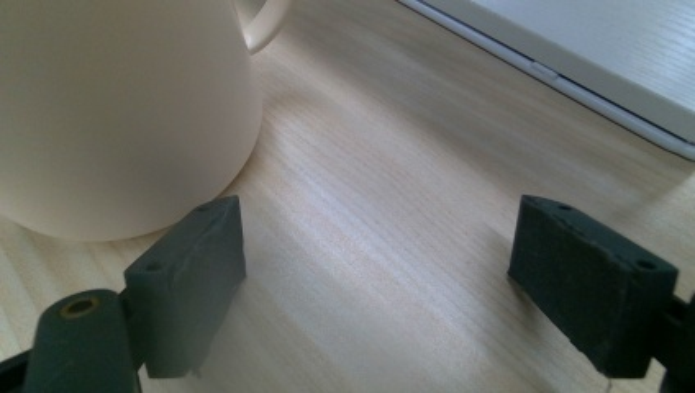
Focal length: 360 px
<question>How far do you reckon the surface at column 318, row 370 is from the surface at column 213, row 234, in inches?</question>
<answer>About 1.7in.</answer>
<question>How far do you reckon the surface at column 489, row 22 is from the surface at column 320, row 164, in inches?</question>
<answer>About 3.4in.</answer>
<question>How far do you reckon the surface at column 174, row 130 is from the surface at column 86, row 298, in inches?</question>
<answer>About 1.6in.</answer>
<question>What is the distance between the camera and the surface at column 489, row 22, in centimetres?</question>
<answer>13.6cm or so.</answer>
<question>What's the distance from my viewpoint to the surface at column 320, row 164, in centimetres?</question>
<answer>Looks like 11.9cm.</answer>
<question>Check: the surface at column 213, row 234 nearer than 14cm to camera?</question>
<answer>Yes</answer>
